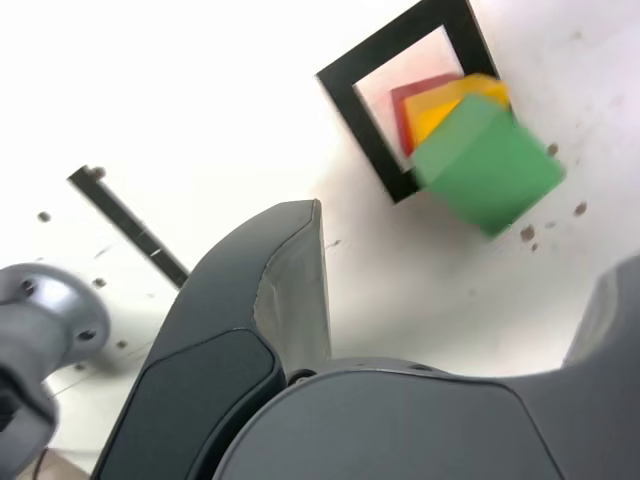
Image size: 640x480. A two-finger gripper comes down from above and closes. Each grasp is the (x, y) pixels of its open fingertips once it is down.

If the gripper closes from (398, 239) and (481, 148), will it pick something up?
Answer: No

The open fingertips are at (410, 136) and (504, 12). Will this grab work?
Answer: No

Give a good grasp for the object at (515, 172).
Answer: [[425, 241], [560, 81]]

